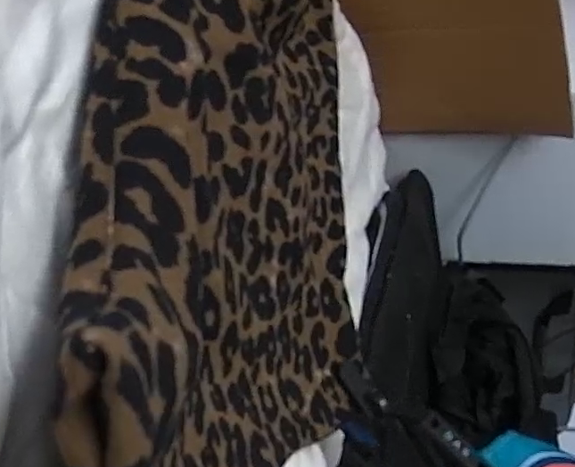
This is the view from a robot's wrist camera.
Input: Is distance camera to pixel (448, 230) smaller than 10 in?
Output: No.
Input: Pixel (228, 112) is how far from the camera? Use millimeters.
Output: Roughly 258 mm.
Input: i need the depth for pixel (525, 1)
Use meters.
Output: It's roughly 0.443 m from the lens.
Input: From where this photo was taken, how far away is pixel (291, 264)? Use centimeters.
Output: The camera is 32.1 cm from pixel (291, 264).
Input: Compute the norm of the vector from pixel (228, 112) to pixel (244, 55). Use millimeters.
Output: 27 mm or so.
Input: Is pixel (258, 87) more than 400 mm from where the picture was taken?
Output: No.
